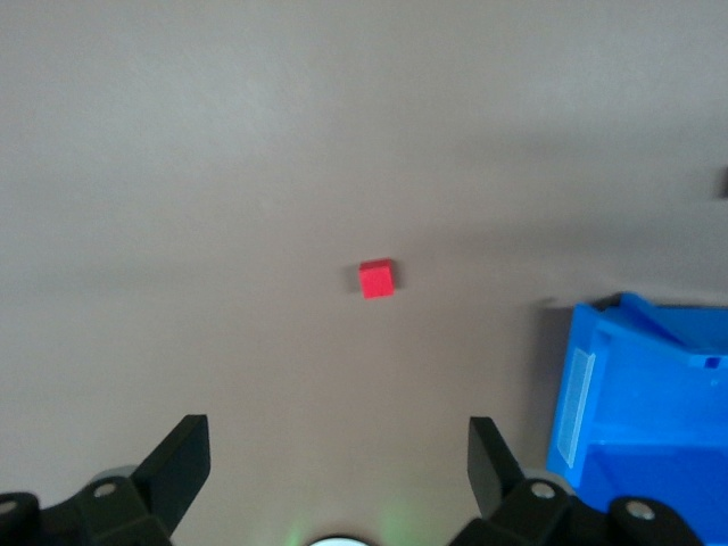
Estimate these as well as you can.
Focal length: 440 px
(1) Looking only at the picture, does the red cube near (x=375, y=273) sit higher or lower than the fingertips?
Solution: higher
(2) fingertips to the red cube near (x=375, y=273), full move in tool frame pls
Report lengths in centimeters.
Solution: right: 1.9 cm; up: 3.7 cm; forward: 35.2 cm
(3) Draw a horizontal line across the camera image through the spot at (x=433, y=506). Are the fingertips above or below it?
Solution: above
